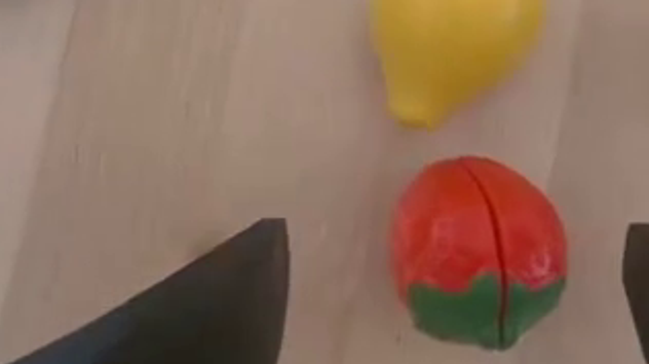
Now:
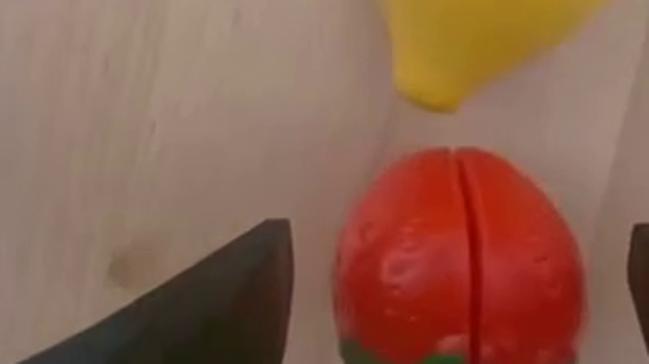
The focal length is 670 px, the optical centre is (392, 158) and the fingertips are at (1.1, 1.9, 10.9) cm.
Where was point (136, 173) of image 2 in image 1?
[209, 182]
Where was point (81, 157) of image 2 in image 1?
[170, 171]
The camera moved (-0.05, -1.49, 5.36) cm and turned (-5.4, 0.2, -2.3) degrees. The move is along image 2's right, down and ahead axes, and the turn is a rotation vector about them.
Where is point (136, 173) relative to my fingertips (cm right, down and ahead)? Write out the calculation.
Match in image 1: (209, 182)
Lens distortion: small
Corrected for the turn = (209, 182) rotated by (5.4, -0.2, 2.3) degrees = (207, 111)
Shift in x = 207 - 136 = 71 px
Pixels from centre = 207 - 392 = -185 px
Depth = (focal length * move right - pixels from centre * move ahead) / shift = (670 * (-0.05) - (-185) * 5.36) / 71 = (-33.5 - (-991.6)) / 71 = 958.1 / 71 = 13.5 cm
Right of the camera = (x - centre x) * depth / focal length = (136 - 392) * 13.5 / 670 = -5.2 cm
Down from the camera = (y - centre y) * depth / focal length = (173 - 158) * 13.5 / 670 = 0.3 cm
Offset = (right, down, depth) - fingertips = (-5.2, 0.3, 13.5) - (1.1, 1.9, 10.9) = (-6.3, -1.6, 2.6) cm
Between the fingers? no
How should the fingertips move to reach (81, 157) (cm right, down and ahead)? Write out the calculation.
Match in image 1: (170, 171)
Lens distortion: small
Corrected for the turn = (170, 171) rotated by (5.4, -0.2, 2.3) degrees = (168, 99)
Shift in x = 168 - 81 = 87 px
Pixels from centre = 168 - 392 = -224 px
Depth = (focal length * move right - pixels from centre * move ahead) / shift = (670 * (-0.05) - (-224) * 5.36) / 87 = (-33.5 - (-1200.64)) / 87 = 1167.14 / 87 = 13.4 cm
Right of the camera = (x - centre x) * depth / focal length = (81 - 392) * 13.4 / 670 = -6.2 cm
Down from the camera = (y - centre y) * depth / focal length = (157 - 158) * 13.4 / 670 = 0.0 cm
Offset = (right, down, depth) - fingertips = (-6.2, 0.0, 13.4) - (1.1, 1.9, 10.9) = (-7.3, -1.9, 2.5) cm
Between the fingers? no
